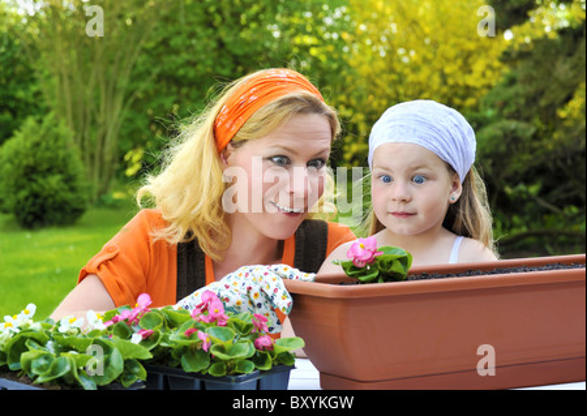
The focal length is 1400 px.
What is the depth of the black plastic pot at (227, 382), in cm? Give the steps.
Edges: (146, 377), (289, 377)
Actual span ≈ 15.5 cm
Span in pixels = 289 − 146 = 143 px
Distance from the camera = focal length × actual span ÷ span in pixels = 1400 × 15.5 ÷ 143 = 151.7 cm
